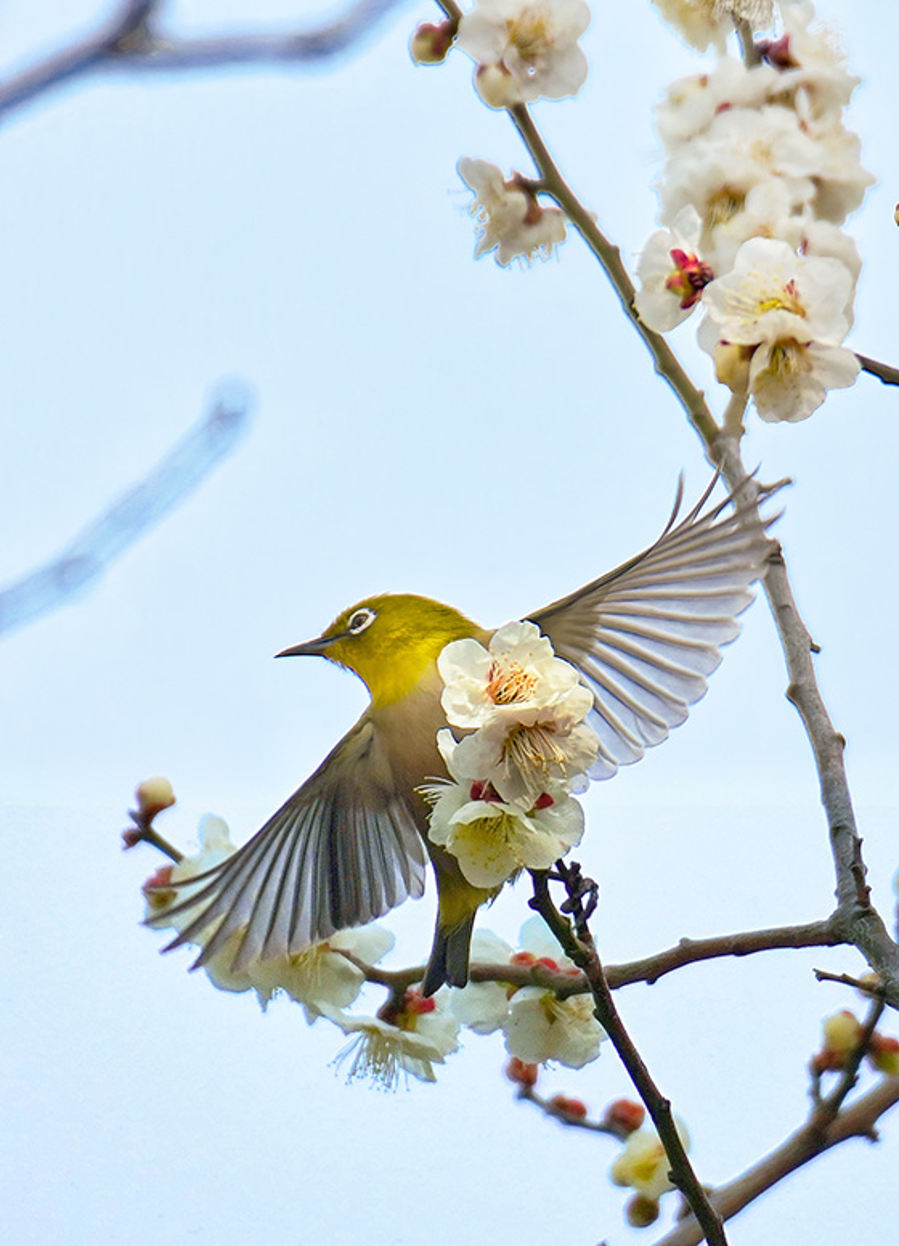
Prompt: Give your best guess for how wide the blossom cluster seen at (511,757) is.
Response: Close to 0.033 meters.

Prompt: how big is the blossom cluster seen at (511,757) lengthwise
Response: It's about 0.056 meters long.

Prompt: Need depth of the blossom cluster seen at (511,757) from the camera.
Response: It's about 0.484 meters away.

